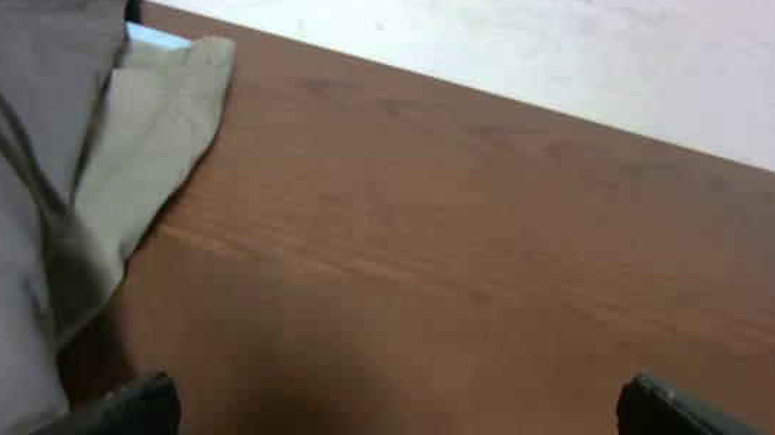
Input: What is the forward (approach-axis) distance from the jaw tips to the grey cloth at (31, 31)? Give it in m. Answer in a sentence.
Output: Projected onto the approach axis, the distance from the fingertips to the grey cloth at (31, 31) comes to 0.257m.
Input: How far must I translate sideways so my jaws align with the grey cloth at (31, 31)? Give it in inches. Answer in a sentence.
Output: Relative to the jaws, the side-to-side position of the grey cloth at (31, 31) is 9.5in to the left.
